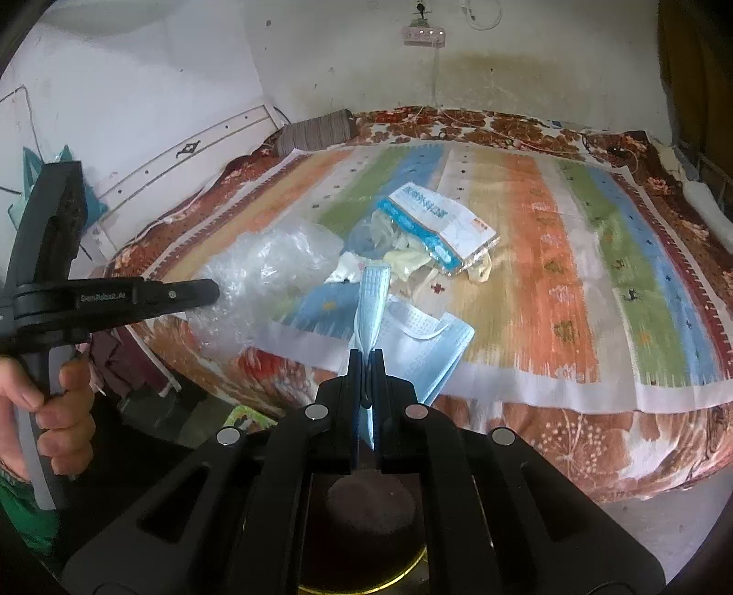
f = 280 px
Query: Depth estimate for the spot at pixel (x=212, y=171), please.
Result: 109.7 centimeters
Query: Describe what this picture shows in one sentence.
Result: A hand-held gripper with black jaws holds a light blue face mask in front of a bed with a colorful striped cover, on which lie a printed plastic packet and crumpled clear plastic.
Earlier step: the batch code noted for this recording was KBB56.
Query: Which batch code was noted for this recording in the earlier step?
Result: KBB56
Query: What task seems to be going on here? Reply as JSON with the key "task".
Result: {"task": "picking up a disposable face mask with a hand-held gripper"}
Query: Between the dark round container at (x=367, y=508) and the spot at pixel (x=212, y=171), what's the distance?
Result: 137.0 centimeters
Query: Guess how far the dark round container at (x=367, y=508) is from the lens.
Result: 36.4 centimeters
